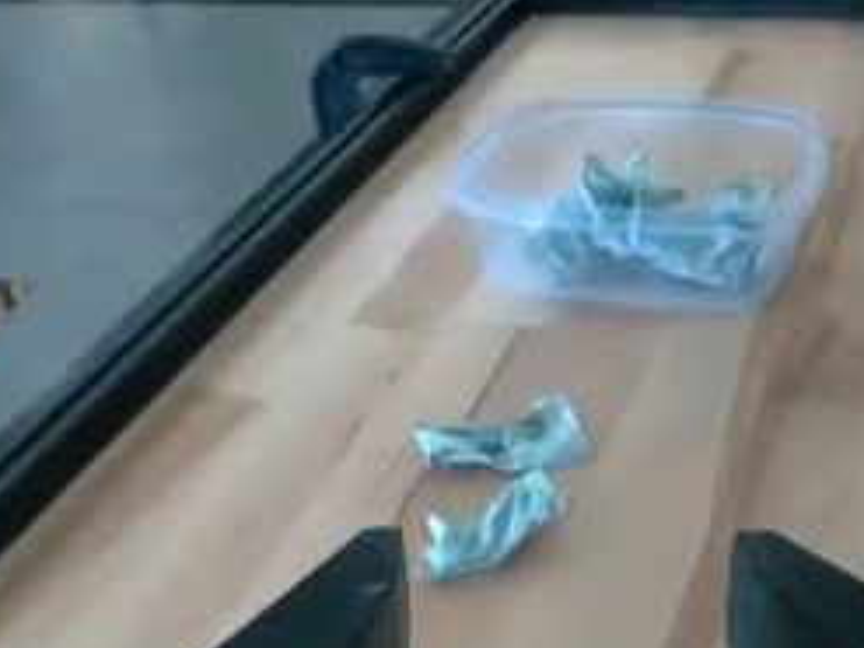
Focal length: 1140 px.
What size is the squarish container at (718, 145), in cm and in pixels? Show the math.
Actual size ≈ 13.6 cm
Edges: (456, 204), (813, 204)
Size in pixels = 813 − 456 = 357 px
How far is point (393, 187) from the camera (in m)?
0.562
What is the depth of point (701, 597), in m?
0.332
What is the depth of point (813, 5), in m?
0.646
